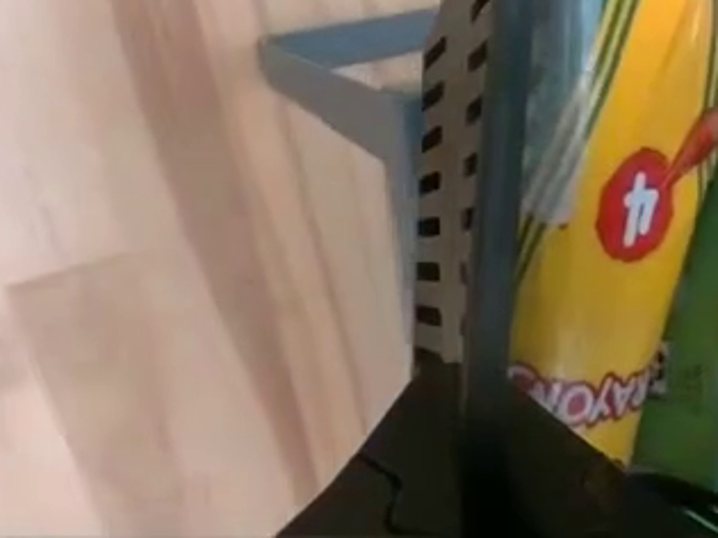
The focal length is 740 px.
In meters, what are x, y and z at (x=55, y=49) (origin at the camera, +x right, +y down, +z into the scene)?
(-0.102, -0.074, 0.254)

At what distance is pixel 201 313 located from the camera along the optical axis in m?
0.299

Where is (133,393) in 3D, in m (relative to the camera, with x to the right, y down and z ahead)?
(-0.090, 0.050, 0.301)

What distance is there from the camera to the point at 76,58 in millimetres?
257

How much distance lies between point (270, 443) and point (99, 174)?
0.135m

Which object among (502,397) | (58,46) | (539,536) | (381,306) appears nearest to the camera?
(539,536)

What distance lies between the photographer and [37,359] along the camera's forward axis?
0.285 m

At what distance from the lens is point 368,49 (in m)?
0.284

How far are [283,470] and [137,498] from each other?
62 millimetres

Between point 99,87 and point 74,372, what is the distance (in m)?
0.109

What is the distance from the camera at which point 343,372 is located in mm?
326

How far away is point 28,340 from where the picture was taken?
282 millimetres

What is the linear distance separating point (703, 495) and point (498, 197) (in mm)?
75

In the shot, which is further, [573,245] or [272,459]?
[272,459]

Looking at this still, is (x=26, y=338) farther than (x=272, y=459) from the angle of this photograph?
No

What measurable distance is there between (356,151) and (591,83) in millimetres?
191

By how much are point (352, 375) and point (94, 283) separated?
0.114 m

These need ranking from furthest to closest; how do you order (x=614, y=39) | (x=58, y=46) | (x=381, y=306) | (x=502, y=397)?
(x=381, y=306), (x=58, y=46), (x=614, y=39), (x=502, y=397)

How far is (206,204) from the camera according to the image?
0.937 feet

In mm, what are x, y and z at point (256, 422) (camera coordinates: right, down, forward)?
(-44, 66, 322)

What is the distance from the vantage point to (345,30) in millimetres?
279

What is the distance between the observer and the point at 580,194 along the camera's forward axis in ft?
0.371

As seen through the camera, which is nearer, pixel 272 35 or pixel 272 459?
pixel 272 35
